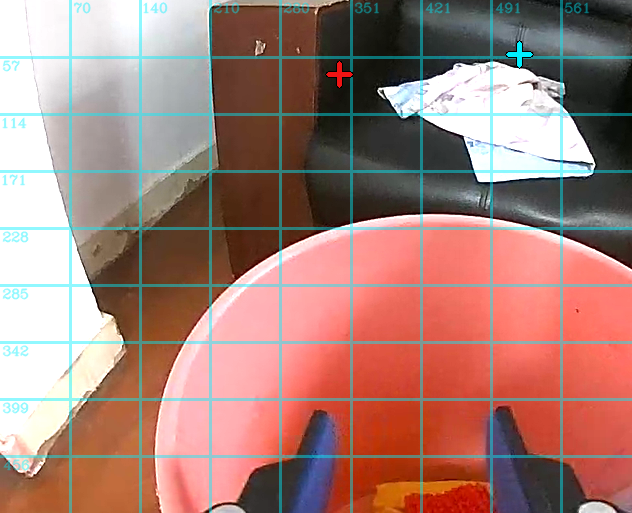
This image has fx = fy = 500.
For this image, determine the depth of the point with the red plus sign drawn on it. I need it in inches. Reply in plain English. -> The point with the red plus sign drawn on it sits about 30.5 inches away.
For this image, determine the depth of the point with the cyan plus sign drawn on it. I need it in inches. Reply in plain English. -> I'd estimate 37.8 inches.
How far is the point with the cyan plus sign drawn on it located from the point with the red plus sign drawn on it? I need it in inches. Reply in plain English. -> The distance is about 18.1 inches.
